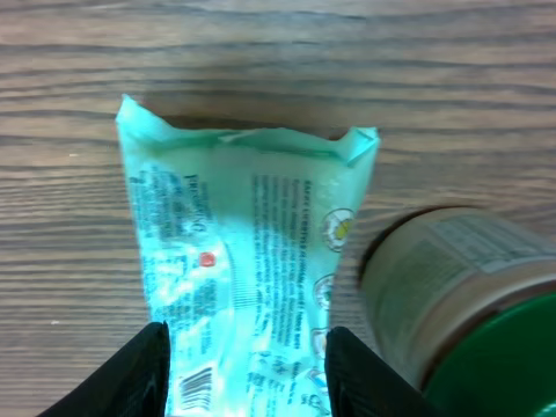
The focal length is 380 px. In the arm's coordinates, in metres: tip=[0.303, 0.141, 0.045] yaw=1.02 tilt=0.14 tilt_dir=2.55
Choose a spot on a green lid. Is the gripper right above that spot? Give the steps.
Green lid: pixel (536, 365)
Going straight down, the gripper lands at: (251, 259)
Gap right in the image ≈ 0.059 m
Gap up in the image ≈ 0.007 m (measured parallel to the ground, though from here the point appears below the landing spot)
Image right, in the arm's axes = (cos(yaw), sin(yaw)) = (cos(1.02), sin(1.02)) = (0.523, 0.852)
Image up, in the arm's axes = (-sin(yaw), cos(yaw)) = (-0.852, 0.523)
Move = gap right × image right + gap up × image up = 0.059 × (0.523, 0.852) + 0.007 × (-0.852, 0.523) = (0.025, 0.054) m
New position = tip + move = (0.303, 0.141) + (0.025, 0.054) = (0.328, 0.195) m
Length of the move = √(0.025² + 0.054²) = 0.060 m
Lined up (within 0.02 m)? 0.060 ≥ 0.02, so no
